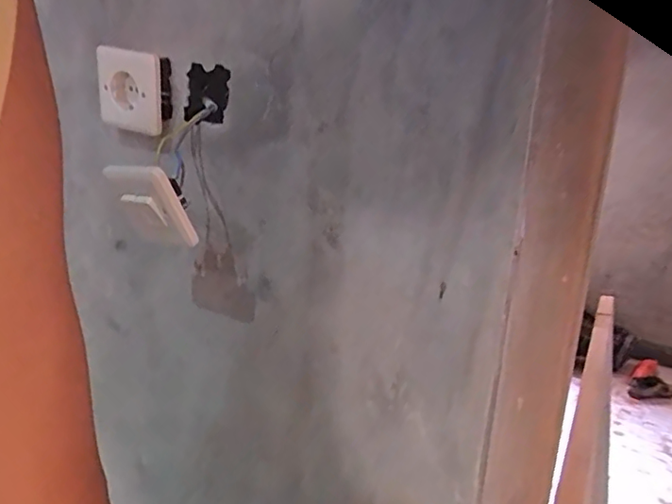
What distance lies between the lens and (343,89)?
45.8 centimetres

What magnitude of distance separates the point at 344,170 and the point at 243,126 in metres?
0.120

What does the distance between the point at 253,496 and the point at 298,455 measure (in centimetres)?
9.2

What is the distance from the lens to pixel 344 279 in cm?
48.8

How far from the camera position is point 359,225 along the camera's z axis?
471 millimetres

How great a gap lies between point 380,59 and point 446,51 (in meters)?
0.066

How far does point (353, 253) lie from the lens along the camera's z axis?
0.479 m

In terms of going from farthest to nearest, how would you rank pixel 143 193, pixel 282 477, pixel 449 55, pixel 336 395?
pixel 282 477
pixel 336 395
pixel 143 193
pixel 449 55

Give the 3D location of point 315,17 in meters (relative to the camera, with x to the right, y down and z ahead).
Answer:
(-0.017, -0.201, 0.461)

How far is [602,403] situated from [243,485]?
848mm

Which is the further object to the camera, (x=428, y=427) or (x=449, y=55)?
(x=428, y=427)

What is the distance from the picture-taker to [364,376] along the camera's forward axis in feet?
1.620

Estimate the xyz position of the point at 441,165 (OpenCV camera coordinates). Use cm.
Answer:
(8.6, -7.0, 43.8)

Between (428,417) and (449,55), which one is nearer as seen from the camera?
(449,55)

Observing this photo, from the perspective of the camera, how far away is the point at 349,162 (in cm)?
46.8

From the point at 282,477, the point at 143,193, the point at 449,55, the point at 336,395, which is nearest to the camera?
the point at 449,55

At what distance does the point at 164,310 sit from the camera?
0.602 metres

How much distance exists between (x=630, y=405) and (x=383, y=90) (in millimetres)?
2289

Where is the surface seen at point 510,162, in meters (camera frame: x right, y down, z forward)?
(0.140, -0.072, 0.431)

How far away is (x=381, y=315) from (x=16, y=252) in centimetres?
32.1

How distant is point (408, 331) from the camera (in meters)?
0.469

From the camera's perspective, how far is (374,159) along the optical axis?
0.464 metres

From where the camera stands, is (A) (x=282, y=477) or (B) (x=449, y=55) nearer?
(B) (x=449, y=55)
